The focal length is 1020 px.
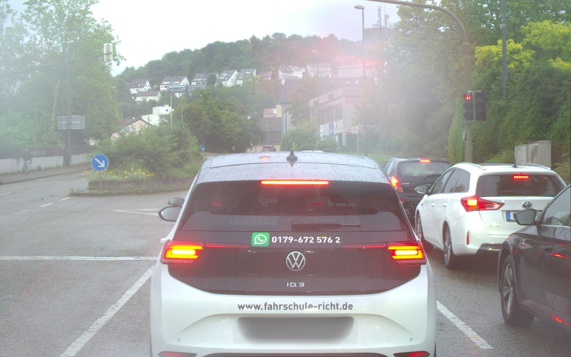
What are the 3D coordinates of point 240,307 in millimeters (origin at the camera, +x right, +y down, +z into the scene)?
(-240, 739, 5707)

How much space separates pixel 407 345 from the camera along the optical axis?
5793 mm

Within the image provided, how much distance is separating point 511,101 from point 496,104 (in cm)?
144

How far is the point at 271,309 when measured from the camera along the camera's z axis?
571cm

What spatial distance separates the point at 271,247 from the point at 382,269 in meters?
0.64

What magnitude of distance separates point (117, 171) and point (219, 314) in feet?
104

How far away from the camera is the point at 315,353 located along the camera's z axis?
5.70 meters

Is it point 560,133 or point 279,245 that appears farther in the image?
point 560,133

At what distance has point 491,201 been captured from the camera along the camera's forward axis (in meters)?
13.1

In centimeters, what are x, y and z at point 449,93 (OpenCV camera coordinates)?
(728, -353, 4468)

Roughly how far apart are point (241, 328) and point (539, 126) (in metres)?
24.7

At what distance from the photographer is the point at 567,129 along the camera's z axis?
27.6 metres

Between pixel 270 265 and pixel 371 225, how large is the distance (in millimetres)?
644

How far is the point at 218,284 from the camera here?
19.4ft

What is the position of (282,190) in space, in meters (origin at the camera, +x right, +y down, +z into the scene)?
(-0.01, 0.09, 5.94)

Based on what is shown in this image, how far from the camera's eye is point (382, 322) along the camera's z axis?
572 centimetres

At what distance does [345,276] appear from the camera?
5.74 meters

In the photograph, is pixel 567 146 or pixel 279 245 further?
pixel 567 146

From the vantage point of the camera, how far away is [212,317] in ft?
18.8

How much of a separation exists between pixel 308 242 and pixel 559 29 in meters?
45.3
